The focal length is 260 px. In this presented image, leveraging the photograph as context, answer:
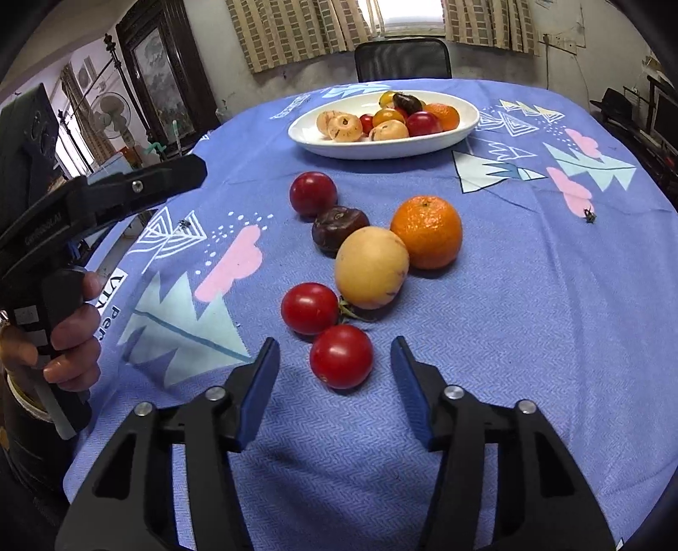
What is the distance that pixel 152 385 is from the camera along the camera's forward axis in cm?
14.2

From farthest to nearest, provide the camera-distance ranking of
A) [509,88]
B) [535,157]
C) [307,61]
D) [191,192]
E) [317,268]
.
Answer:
[307,61]
[509,88]
[191,192]
[535,157]
[317,268]

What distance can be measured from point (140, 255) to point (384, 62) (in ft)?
3.927

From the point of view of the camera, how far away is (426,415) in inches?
2.67

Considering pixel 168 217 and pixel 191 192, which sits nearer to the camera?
pixel 168 217

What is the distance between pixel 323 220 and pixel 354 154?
0.331ft

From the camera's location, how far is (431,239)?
0.138 m

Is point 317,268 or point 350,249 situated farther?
point 317,268

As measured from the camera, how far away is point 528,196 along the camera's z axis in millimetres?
177

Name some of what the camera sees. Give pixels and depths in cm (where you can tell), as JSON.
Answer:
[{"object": "white oval plate", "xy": [462, 127]}, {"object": "red plum", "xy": [312, 194], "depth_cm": 20.3}, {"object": "yellow fruit", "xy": [372, 267], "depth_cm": 12.9}, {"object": "dark brown fruit", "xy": [339, 229], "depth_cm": 17.5}]

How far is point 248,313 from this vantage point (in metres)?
0.169

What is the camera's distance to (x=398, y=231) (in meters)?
0.148

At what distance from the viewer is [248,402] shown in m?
0.075

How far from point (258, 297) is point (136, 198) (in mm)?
109

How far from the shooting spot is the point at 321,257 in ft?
0.626

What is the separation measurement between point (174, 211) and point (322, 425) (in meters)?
0.331

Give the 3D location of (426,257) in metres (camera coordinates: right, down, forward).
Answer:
(0.053, -0.011, 0.145)

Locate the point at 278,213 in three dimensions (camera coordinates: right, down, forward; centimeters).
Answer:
(-5.5, -6.0, 24.1)
